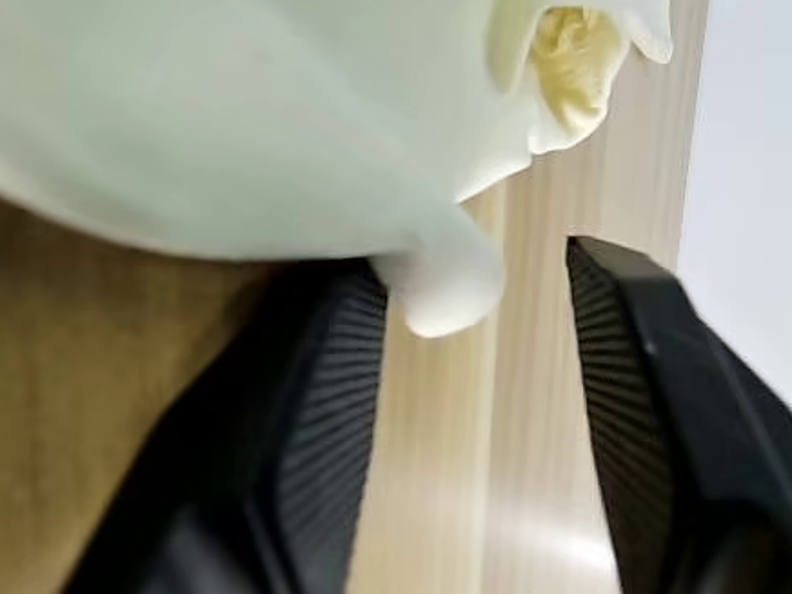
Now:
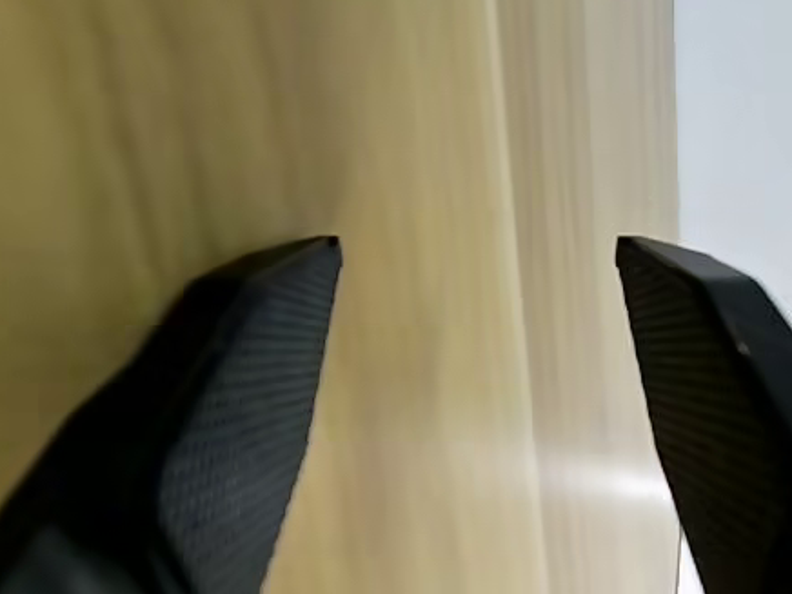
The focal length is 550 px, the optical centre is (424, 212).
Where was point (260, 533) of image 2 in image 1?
on the gripper
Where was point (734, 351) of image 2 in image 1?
on the gripper
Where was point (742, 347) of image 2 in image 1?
on the gripper
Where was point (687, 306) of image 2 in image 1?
on the gripper
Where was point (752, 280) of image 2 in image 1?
on the gripper
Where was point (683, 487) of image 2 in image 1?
on the gripper
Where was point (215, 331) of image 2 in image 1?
on the gripper
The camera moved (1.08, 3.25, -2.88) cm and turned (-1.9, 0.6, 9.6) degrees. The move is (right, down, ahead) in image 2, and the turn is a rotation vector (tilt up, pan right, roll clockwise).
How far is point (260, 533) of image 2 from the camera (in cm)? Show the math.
In image 1: it moves with the camera, so can't triangulate
Depth ≈ 6.9 cm
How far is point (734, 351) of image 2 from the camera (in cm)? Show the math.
In image 1: it moves with the camera, so can't triangulate
Depth ≈ 6.2 cm
